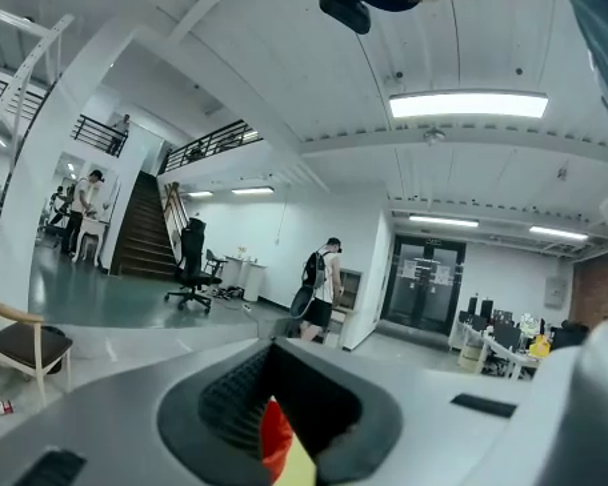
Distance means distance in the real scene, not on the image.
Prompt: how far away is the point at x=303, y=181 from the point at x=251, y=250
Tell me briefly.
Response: Straight line: 1.7 m.

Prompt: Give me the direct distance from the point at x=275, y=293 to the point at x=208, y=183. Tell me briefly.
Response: About 3.0 m.

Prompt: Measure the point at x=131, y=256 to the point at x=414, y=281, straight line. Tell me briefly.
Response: 5.9 m or so.

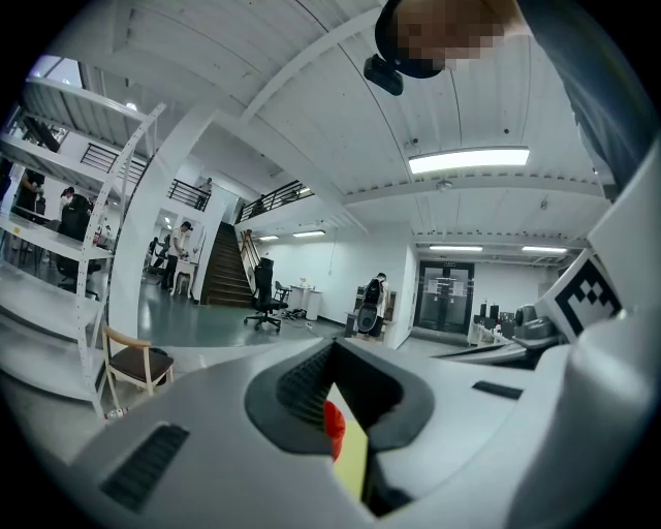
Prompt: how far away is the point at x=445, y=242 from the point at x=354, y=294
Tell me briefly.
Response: Straight line: 2.4 m.

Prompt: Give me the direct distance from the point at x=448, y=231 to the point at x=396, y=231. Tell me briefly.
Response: About 1.2 m.

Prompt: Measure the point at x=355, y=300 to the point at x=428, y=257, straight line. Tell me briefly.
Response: 3.0 m or so.

